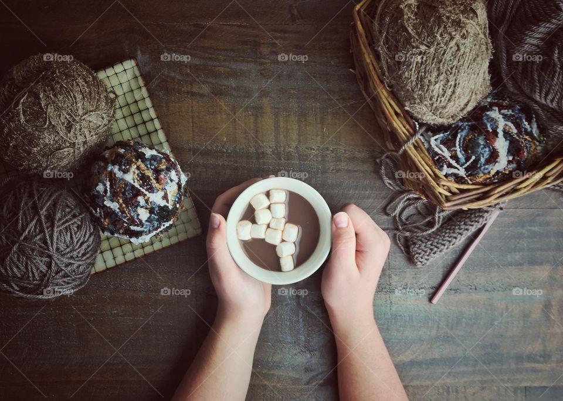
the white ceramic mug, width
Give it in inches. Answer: The white ceramic mug: about 4.1 inches.
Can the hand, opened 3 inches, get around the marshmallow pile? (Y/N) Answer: Y
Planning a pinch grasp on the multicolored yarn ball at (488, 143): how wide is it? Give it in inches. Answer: 4.3 inches wide.
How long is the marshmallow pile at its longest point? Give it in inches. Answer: Best guess, 3.3 inches.
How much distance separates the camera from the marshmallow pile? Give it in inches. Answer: Estimated at 22.7 inches.
